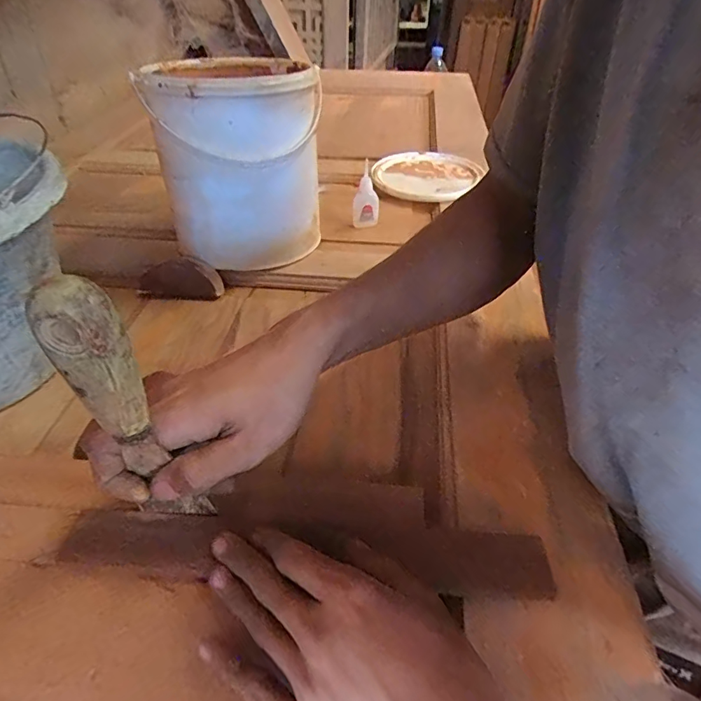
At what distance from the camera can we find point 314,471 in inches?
13.07

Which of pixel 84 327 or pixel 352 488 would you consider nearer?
pixel 84 327

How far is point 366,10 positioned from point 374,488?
6.790ft

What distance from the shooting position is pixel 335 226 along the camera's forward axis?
62.0cm

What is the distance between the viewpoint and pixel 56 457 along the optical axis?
33.9 centimetres

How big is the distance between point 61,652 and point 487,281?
361 millimetres

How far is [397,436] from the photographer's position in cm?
36.9

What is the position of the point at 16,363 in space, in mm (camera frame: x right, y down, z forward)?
(-265, 10, 366)

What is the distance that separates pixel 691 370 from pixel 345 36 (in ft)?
6.344

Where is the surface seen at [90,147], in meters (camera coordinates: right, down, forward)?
(-0.490, -0.381, 0.867)

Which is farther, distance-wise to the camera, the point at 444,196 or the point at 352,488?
the point at 444,196

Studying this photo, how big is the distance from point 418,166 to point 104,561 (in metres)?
0.700

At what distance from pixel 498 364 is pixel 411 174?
44.7cm

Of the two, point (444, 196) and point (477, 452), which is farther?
point (444, 196)

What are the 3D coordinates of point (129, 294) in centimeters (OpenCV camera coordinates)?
(-24.5, -6.2, 51.1)

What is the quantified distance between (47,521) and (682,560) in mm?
381

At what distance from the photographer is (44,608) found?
256 millimetres

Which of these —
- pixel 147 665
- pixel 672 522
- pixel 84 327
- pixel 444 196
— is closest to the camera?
pixel 84 327

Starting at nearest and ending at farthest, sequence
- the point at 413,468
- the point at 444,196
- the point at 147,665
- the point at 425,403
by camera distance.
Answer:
the point at 147,665 → the point at 413,468 → the point at 425,403 → the point at 444,196

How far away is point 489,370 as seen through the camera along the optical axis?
409 millimetres

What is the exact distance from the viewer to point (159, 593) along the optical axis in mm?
260

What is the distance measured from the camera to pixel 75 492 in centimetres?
31.1

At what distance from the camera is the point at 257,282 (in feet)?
1.718
